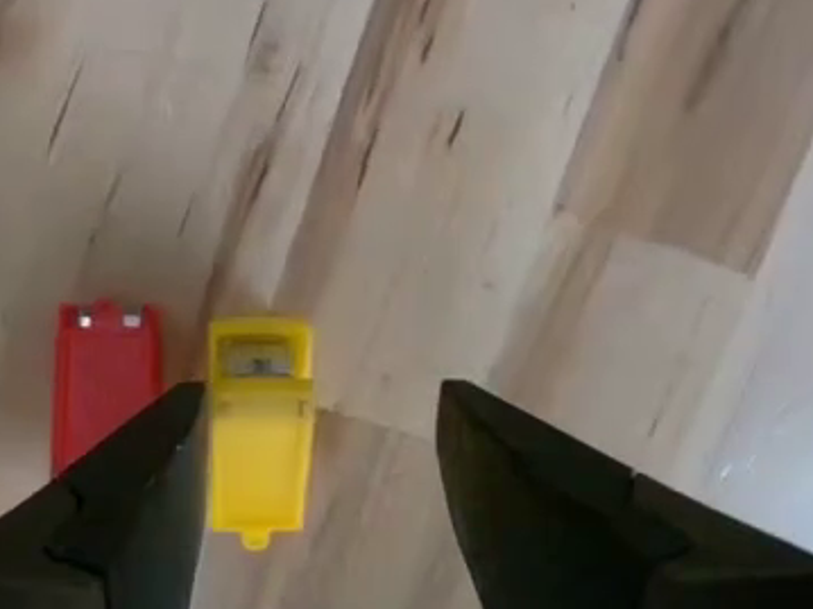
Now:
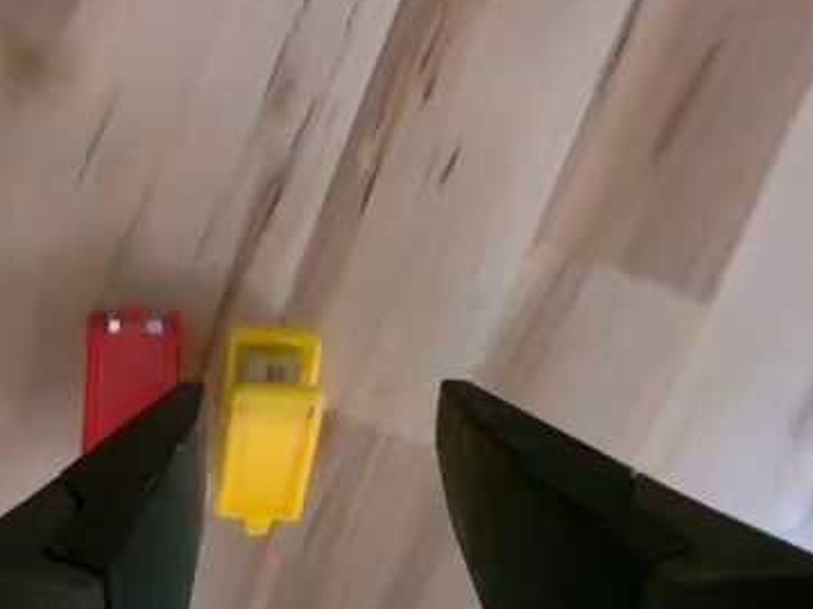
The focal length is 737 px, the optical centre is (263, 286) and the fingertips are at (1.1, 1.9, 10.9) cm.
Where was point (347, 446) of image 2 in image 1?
[352, 446]
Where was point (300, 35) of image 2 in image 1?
out of view
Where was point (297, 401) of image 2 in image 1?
[289, 398]
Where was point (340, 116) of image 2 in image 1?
[330, 79]
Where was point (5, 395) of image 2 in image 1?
out of view
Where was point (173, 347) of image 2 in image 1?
[152, 342]
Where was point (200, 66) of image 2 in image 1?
[174, 30]
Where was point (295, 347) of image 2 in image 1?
[283, 338]
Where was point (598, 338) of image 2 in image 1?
[630, 316]
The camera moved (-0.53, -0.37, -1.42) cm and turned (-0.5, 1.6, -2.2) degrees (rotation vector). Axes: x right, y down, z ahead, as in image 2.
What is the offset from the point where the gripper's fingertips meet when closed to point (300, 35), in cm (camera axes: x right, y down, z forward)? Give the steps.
In image 1: out of view, so can't triangulate
Estimated depth ~ 13.7 cm
Right of the camera = (x - centre x) * depth / focal length = (300 - 263) * 13.7 / 737 = 0.7 cm
Down from the camera = (y - centre y) * depth / focal length = (35 - 286) * 13.7 / 737 = -4.7 cm
Offset = (right, down, depth) - fingertips = (0.7, -4.7, 13.7) - (1.1, 1.9, 10.9) = (-0.4, -6.6, 2.8) cm
If I closed now, would that point be between the fingertips? no
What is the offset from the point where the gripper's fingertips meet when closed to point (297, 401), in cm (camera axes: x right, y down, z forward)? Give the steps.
In image 1: (289, 398)
Lens distortion: small
With the camera's turn undone = (289, 398) rotated by (0.5, -1.6, 2.2) degrees = (264, 392)
Disparity in x = 264 - 297 = -33 px
Pixels from centre = 264 - 263 = 1 px
Depth = (focal length * move right - pixels from centre * move ahead) / disparity = (737 * (-0.53) - 1 * (-1.42)) / (-33) = (-390.61 - (-1.42)) / (-33) = -389.19 / (-33) = 11.8 cm
Right of the camera = (x - centre x) * depth / focal length = (297 - 263) * 11.8 / 737 = 0.5 cm
Down from the camera = (y - centre y) * depth / focal length = (401 - 286) * 11.8 / 737 = 1.8 cm
Offset = (right, down, depth) - fingertips = (0.5, 1.8, 11.8) - (1.1, 1.9, 10.9) = (-0.6, -0.1, 0.9) cm
If I closed now, would that point be between the fingertips? maybe
